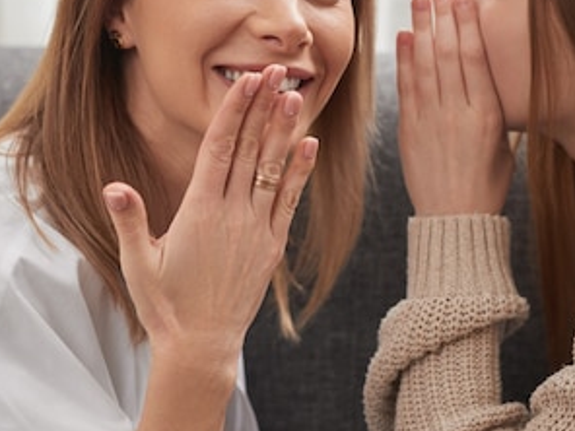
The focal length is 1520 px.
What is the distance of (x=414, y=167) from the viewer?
1.53 metres

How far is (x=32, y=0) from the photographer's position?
2.29 m

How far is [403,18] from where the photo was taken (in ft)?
7.70

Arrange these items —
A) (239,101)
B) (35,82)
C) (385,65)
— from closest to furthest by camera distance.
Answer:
(239,101) → (35,82) → (385,65)

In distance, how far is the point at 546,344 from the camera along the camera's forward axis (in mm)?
1720

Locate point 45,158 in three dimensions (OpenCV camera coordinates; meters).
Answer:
(-0.22, -0.05, 1.39)

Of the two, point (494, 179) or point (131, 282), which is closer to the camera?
point (131, 282)

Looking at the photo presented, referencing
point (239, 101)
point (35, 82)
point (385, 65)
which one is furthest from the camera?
point (385, 65)

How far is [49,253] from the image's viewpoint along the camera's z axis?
1.30m

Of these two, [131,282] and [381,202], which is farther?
[381,202]

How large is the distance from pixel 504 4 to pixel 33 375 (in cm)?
58

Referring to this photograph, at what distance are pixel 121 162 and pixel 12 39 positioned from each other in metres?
0.92

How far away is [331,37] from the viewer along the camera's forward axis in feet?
4.62

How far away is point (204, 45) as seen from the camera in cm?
136

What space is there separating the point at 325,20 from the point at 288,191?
0.22m

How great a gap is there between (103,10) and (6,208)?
0.21 metres

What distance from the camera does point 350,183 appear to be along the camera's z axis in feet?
5.26

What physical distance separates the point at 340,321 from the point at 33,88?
1.48 ft

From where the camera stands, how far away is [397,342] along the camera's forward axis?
4.66 feet

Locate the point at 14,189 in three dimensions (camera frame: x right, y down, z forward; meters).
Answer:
(-0.24, -0.02, 1.36)

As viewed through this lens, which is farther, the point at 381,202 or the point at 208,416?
the point at 381,202

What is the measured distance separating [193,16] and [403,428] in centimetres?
42

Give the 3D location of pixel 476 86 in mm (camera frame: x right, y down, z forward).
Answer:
(190, -129, 1519)
